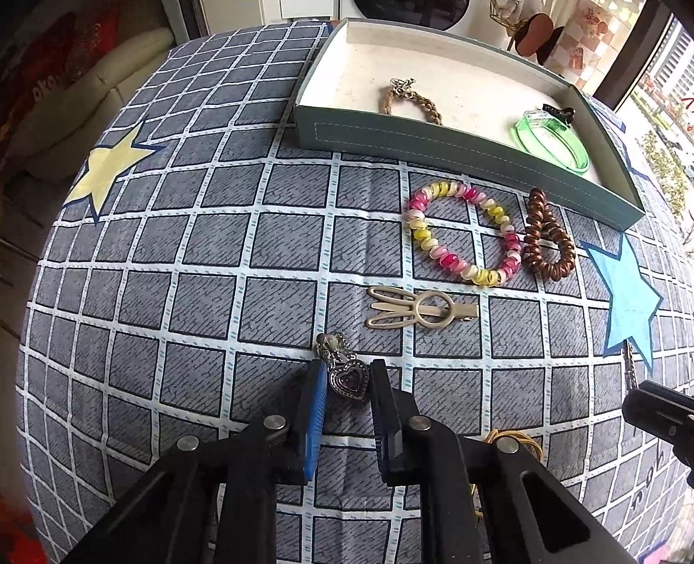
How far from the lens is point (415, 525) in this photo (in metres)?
0.098

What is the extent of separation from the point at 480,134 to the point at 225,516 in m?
0.254

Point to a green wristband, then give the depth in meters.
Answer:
(553, 141), 0.192 meters

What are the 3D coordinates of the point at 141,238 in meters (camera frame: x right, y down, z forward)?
(-0.135, -0.030, 0.151)

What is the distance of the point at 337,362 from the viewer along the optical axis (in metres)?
0.125

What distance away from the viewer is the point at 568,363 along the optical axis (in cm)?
12.7

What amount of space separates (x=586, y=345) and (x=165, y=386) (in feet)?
0.820

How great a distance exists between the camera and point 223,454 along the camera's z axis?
0.064 metres

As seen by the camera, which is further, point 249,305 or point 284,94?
point 284,94

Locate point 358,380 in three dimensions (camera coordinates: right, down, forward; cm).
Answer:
(0.5, 4.4, 12.3)

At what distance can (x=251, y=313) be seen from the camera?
136 millimetres

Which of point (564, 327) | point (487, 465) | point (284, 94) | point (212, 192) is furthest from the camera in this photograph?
point (284, 94)

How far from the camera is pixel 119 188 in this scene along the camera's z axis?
0.168m

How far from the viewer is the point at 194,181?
166 millimetres

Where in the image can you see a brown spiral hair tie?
(546, 242)

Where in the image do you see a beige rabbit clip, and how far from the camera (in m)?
(420, 308), 0.136 m

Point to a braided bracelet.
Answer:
(408, 93)

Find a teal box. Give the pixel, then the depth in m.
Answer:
[437,146], 0.153 m

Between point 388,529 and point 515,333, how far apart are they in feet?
0.401

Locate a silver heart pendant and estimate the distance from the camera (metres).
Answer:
(348, 379), 0.123 metres

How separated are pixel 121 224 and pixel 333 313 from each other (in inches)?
6.56

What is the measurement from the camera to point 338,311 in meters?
0.136

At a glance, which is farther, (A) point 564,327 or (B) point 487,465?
(A) point 564,327
